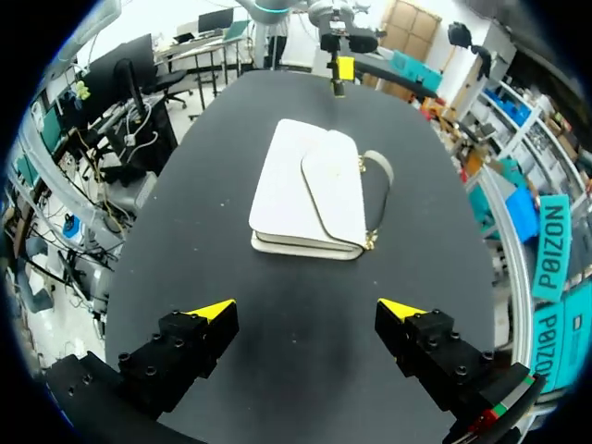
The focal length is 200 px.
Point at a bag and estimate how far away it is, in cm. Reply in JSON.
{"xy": [307, 210], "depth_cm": 21.0}
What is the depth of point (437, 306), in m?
0.238
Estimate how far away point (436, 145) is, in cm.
46.4
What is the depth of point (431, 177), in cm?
37.6
